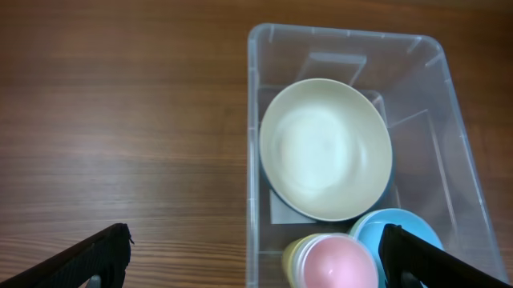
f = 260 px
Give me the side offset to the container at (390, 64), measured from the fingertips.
20.7cm to the right
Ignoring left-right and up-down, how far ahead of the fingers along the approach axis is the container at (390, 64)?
approx. 34.5cm
